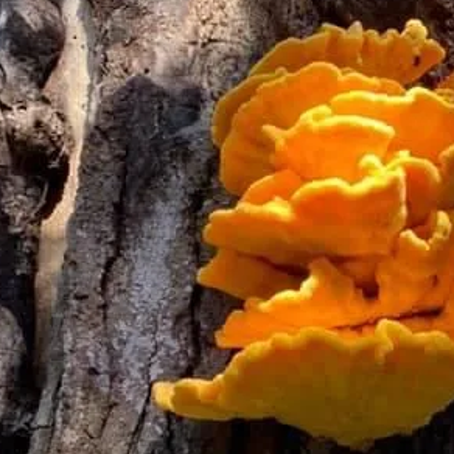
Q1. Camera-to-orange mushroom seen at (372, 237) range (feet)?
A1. Roughly 4.5 feet

